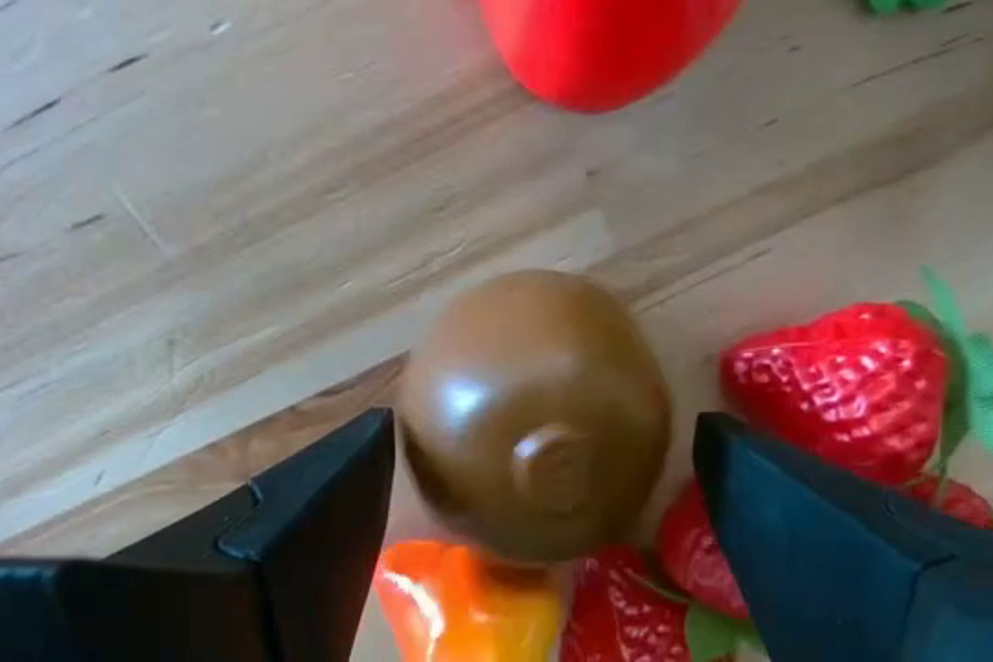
Suppose the red fruit located at 833,383 slid a tiny bit left within the picture. Would its on-screen distance from the brown ball-shaped fruit located at 534,414 grow? no
If crop_x is updated from the brown ball-shaped fruit located at 534,414's center x to the red fruit located at 833,383's center x, does the crop move toward the right or left? right
